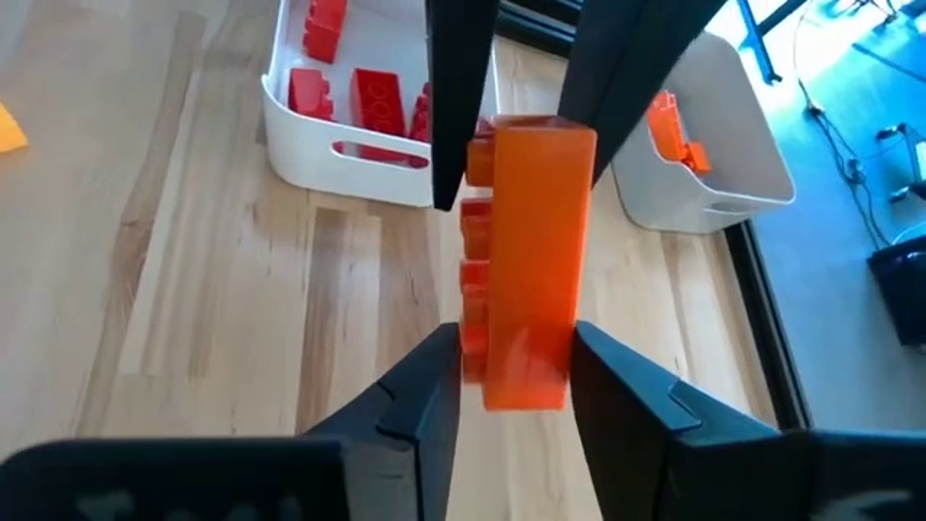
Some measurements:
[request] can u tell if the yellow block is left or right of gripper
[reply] left
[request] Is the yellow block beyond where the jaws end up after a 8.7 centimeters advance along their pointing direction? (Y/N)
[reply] Y
